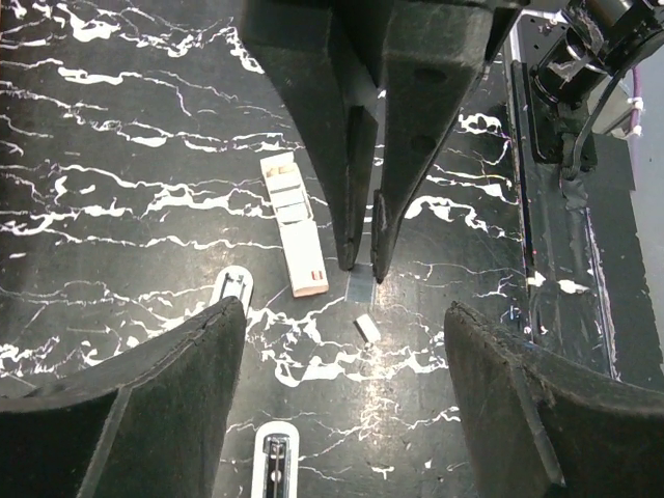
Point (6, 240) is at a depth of 339 mm.
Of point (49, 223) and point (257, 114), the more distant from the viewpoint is point (257, 114).
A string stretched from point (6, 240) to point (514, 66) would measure 502 mm.
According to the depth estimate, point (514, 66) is 483 mm from the camera.
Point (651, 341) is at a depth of 393 mm.
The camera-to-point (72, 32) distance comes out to 413 mm.
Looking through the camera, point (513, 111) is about 464 mm away.
